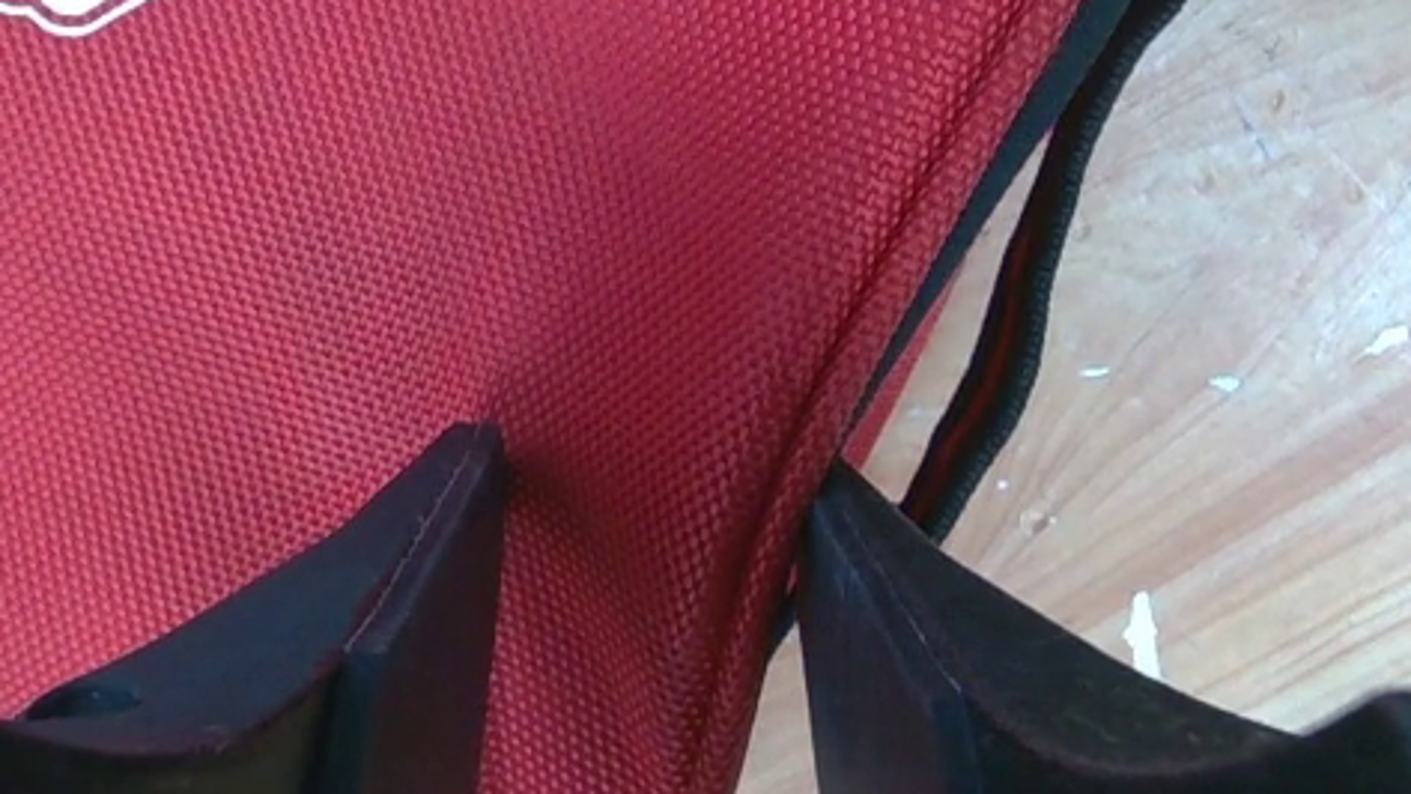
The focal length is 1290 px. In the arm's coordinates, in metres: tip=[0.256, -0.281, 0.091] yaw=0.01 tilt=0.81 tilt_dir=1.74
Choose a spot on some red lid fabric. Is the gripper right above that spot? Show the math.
Red lid fabric: at (171, 34)
Going straight down, the gripper lands at: (649, 475)
Error right in the picture ≈ -0.054 m
Error up in the picture ≈ 0.050 m
Picture right, in the arm's axes = (cos(yaw), sin(yaw)) = (cos(0.01), sin(0.01)) = (1.000, 0.010)
Picture up, in the arm's axes = (-sin(yaw), cos(yaw)) = (-0.010, 1.000)
Move = error right · picture right + error up · picture up = -0.054 · (1.000, 0.010) + 0.050 · (-0.010, 1.000) = (-0.054, 0.049) m
Goal = tip + move = (0.256, -0.281) + (-0.054, 0.049) = (0.202, -0.232) m
Length of the move = √((-0.054)² + 0.049²) = 0.073 m
Lined up (within 0.02 m)? 0.073 ≥ 0.02, so no
